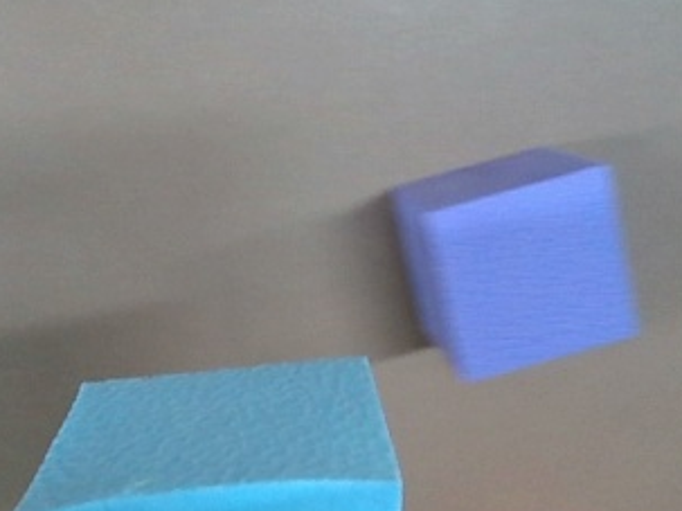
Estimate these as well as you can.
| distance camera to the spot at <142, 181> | 32.2 cm. |
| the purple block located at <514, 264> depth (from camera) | 28.6 cm. |
